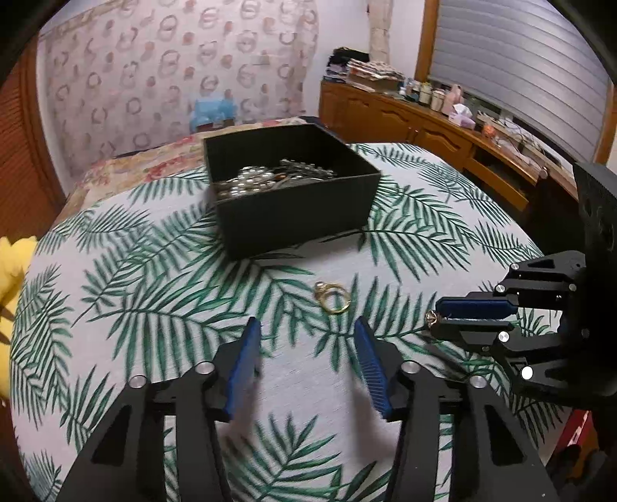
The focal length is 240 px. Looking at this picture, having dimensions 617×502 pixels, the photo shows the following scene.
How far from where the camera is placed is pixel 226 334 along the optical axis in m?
0.139

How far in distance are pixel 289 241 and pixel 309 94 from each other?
2.219 metres

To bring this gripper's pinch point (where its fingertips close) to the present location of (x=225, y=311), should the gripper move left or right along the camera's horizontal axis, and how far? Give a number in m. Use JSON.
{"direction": "left", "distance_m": 0.055}

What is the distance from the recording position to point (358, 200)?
18.1 cm

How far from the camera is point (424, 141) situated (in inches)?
45.03

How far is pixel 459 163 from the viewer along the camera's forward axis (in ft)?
3.263

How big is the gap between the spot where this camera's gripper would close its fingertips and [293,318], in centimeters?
2.2

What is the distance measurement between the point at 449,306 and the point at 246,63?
2122mm

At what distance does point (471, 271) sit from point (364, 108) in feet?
5.678

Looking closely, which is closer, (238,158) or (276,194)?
(276,194)

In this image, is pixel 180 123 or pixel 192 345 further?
pixel 180 123

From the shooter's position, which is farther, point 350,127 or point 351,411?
point 350,127

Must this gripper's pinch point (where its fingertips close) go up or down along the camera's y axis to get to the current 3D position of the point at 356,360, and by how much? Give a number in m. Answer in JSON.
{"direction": "down", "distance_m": 0.025}

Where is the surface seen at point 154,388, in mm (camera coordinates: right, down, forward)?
(-56, 46, 64)

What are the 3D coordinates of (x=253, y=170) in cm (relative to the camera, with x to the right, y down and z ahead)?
(-5.1, -8.7, 20.6)

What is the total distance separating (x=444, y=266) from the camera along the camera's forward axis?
0.624 feet

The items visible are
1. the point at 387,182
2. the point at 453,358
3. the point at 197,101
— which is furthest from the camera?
the point at 197,101

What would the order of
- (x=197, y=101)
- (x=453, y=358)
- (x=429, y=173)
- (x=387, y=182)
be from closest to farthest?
(x=453, y=358), (x=387, y=182), (x=429, y=173), (x=197, y=101)

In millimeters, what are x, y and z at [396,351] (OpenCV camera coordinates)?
(36, 37, 88)

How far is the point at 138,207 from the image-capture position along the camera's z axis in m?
0.214

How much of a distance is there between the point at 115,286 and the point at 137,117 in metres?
1.974

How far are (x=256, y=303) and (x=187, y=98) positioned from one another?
2.023 metres

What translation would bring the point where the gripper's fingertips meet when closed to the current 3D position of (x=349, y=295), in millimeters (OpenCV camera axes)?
(30, -12, 35)

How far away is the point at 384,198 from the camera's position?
25.0 centimetres

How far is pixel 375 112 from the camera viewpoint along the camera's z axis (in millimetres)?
1384

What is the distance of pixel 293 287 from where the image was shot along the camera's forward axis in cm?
16.6

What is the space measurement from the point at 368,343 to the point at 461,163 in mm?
1314
